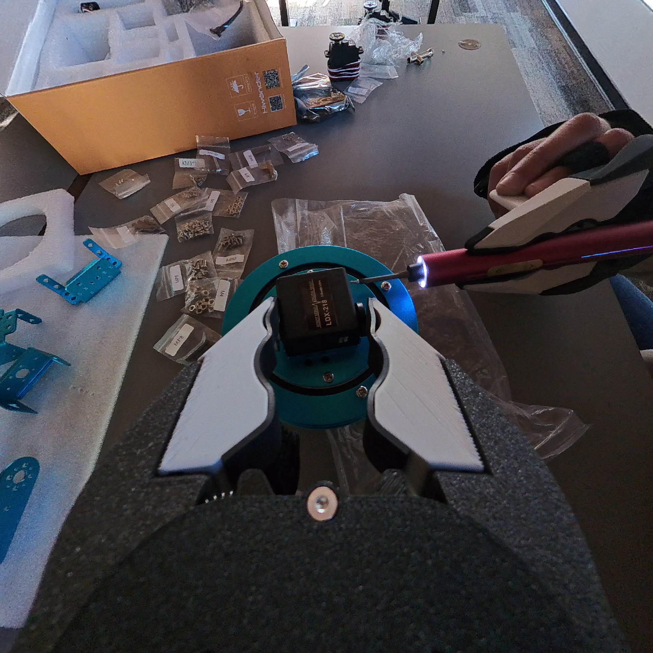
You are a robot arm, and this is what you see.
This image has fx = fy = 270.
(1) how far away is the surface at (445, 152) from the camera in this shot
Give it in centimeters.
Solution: 34.3 centimeters
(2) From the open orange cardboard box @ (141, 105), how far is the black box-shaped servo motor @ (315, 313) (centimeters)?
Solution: 34.9 centimeters
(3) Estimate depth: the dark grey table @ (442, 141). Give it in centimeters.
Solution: 35.3 centimeters
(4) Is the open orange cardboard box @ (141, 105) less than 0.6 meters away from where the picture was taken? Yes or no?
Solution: Yes
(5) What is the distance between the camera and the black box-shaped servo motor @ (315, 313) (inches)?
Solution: 5.7 inches
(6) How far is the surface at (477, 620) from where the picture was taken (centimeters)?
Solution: 3.9 centimeters
